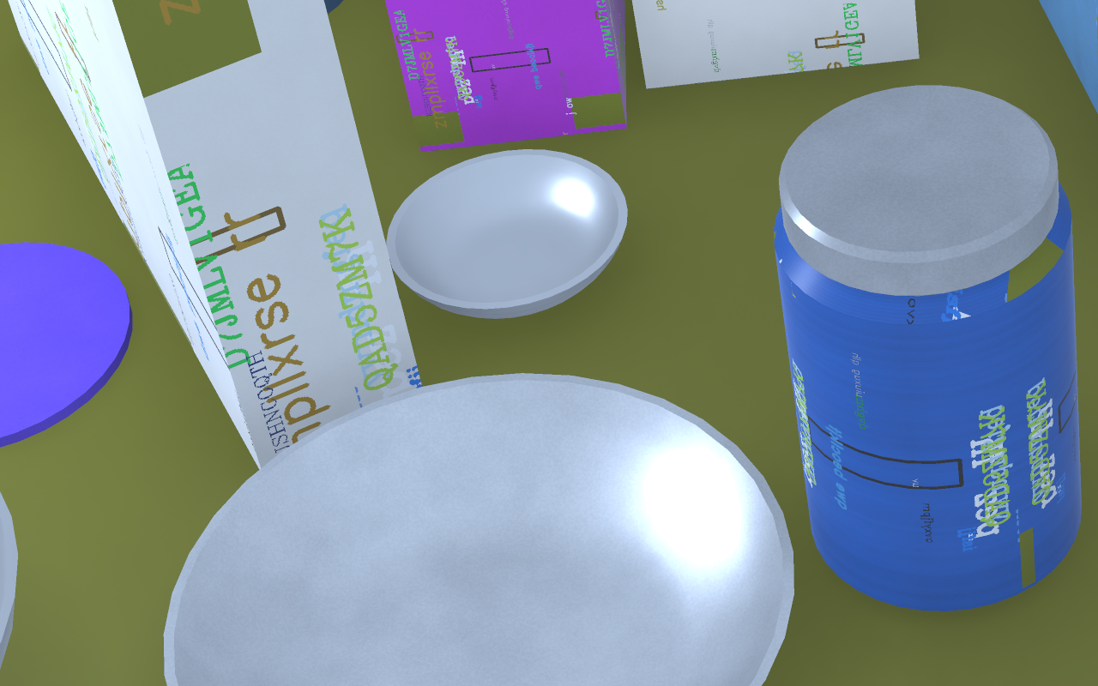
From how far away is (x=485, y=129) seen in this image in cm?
96.8

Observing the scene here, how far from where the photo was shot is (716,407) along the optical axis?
2.812 ft

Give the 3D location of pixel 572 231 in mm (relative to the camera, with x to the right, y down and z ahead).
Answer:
(8, -37, 924)

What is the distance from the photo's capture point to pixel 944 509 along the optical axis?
0.746m

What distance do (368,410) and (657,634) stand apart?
0.116 meters

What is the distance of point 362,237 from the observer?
82.5 centimetres

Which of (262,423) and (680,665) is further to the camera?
(262,423)

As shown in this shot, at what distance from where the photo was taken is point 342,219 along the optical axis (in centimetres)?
81.8

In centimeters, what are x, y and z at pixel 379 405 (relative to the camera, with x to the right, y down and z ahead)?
(-5.1, 1.9, 83.4)

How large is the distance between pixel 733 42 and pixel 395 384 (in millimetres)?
194

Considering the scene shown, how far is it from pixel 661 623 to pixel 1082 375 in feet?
0.521

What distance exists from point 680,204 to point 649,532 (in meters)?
0.161

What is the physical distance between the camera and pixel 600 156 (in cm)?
95.9

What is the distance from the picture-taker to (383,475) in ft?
2.730

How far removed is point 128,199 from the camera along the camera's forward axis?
3.014ft

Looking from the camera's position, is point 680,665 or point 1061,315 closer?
point 1061,315

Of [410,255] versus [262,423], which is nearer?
[262,423]
